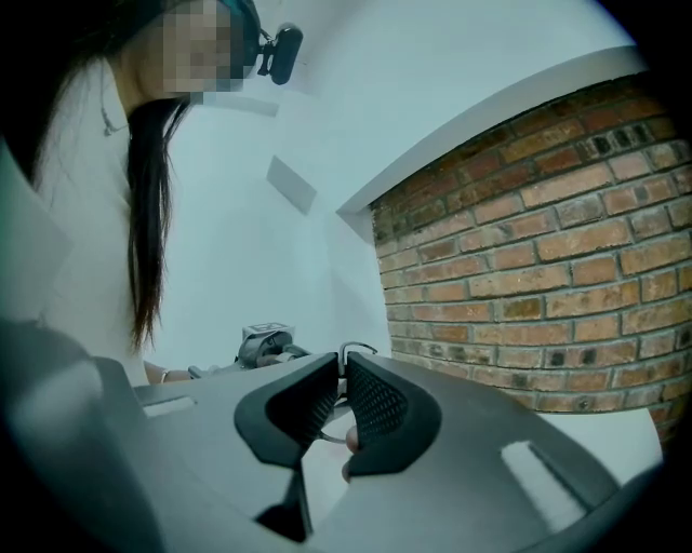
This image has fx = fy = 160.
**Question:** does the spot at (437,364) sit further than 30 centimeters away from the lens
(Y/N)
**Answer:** Y

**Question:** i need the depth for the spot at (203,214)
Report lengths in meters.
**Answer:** 0.432 meters

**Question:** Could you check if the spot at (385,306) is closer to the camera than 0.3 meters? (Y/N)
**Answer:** N

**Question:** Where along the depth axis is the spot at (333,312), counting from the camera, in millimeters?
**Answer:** 535 millimeters

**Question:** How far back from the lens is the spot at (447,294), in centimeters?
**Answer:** 41.2 centimeters

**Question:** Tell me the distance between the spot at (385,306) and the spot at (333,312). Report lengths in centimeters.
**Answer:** 21.0 centimeters

